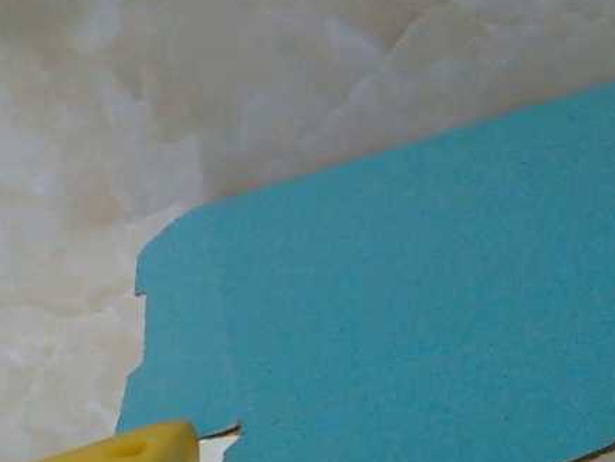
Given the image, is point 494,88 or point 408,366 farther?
point 494,88

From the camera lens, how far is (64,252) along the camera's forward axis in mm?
201

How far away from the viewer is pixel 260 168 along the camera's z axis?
0.211 metres

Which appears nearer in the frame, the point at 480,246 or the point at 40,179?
the point at 480,246

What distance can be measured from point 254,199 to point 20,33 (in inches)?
3.84

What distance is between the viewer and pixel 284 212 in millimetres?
187

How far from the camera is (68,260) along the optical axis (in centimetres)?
20.2

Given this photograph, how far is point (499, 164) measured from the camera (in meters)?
0.185

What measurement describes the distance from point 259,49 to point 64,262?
10.5cm

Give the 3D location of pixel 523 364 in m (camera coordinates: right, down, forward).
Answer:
(0.038, 0.023, 0.097)

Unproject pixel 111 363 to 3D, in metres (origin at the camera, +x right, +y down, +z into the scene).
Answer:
(-0.074, 0.050, 0.208)

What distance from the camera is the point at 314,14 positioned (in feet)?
0.685

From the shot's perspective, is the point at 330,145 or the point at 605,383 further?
the point at 330,145

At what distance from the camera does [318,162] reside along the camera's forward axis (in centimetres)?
21.5

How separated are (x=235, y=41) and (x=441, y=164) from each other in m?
0.086

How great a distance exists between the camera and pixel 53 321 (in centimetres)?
20.3

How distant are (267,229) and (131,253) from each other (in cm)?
6.0

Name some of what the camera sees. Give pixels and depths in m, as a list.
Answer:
- teal panel [473,312]: 0.115 m
